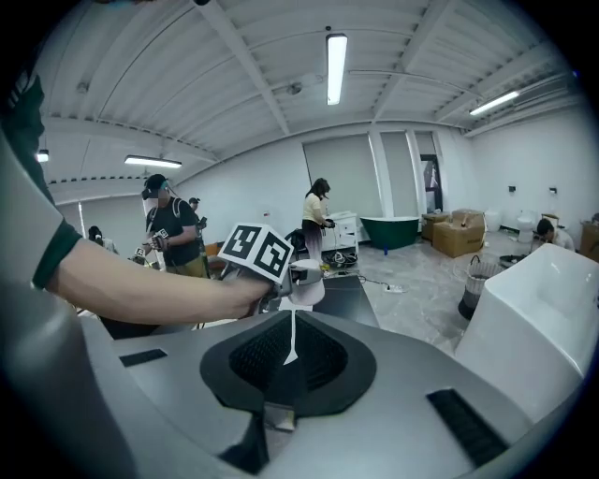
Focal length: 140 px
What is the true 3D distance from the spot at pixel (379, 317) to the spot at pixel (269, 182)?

3.18 metres

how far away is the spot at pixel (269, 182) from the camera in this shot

3.09 metres

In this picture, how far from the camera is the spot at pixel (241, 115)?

1.86 metres

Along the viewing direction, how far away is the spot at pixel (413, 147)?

2.39 metres

